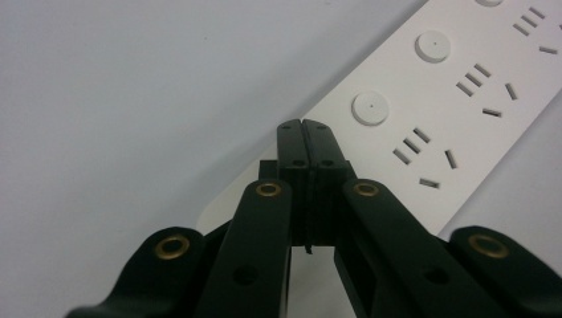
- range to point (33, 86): 15.8 cm
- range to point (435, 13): 13.4 cm
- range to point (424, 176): 11.4 cm
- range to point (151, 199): 13.9 cm
